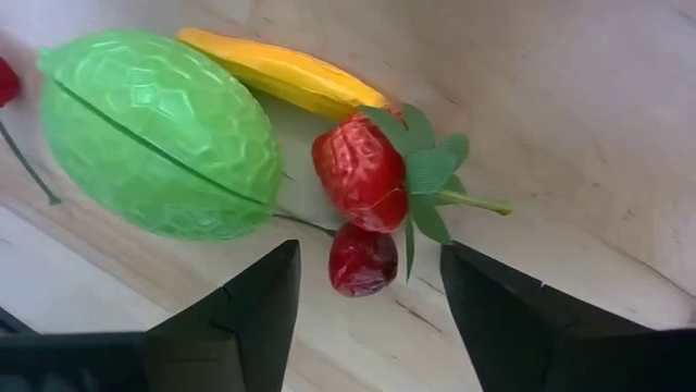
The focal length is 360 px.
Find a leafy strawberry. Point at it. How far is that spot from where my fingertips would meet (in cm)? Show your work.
Where the fingertips would meet: pixel (380, 255), depth ~ 10.9 cm
Leafy strawberry: pixel (364, 173), depth ~ 8.2 cm
Ahead = object depth - fingertip depth = 8.2 - 10.9 = -2.7 cm
Right of the fingertips ~ -0.6 cm
Down from the fingertips ~ -2.3 cm
Distance = sqrt(ahead**2 + right**2 + down**2) = sqrt((-2.7)**2 + (-0.6)**2 + (-2.3)**2) = 3.6 cm
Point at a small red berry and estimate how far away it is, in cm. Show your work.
Location: (362, 261)
Opposite edges: (330, 253), (396, 274)
Apparent size = sqrt((396 - 330)**2 + (274 - 253)**2) = 69 px
Actual size ~ 2.0 cm
Depth = focal length * actual size / apparent size = 360 * 2.0 / 69 = 10.4 cm
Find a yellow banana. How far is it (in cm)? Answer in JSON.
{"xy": [289, 71], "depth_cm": 9.8}
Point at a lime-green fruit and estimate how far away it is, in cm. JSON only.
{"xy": [152, 130], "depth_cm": 7.7}
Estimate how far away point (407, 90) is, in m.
0.100
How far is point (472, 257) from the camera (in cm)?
9.4
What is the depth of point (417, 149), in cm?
8.3
